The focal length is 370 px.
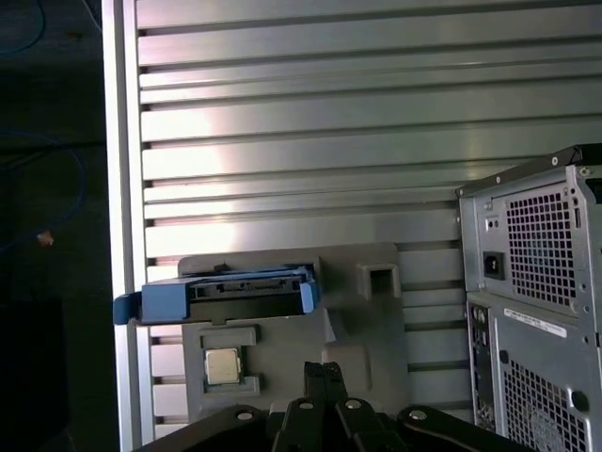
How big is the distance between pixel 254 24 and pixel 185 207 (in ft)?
0.659

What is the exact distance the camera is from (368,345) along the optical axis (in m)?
0.362

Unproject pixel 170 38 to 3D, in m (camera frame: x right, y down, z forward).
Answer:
(-0.135, -0.199, 0.382)

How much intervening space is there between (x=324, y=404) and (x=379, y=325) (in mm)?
255

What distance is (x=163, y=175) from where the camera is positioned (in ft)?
1.242

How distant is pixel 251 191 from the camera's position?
37.5cm

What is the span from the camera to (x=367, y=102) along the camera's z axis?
37.5cm

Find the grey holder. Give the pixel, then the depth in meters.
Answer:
(366, 325), 0.362 meters

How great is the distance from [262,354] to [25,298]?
118.3 cm

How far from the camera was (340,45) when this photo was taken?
14.81 inches

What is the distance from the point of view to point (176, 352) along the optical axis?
37.1 centimetres

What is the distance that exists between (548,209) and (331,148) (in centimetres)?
19.7

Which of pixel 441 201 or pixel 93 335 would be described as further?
pixel 93 335

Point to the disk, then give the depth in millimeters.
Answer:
(226, 290), 219 millimeters

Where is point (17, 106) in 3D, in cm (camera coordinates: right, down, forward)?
(-93.5, -40.5, 121.1)

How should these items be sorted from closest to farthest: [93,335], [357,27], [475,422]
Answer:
[475,422]
[357,27]
[93,335]

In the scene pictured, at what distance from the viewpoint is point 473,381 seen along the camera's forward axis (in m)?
0.347

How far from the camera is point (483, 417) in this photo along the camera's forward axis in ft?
1.082
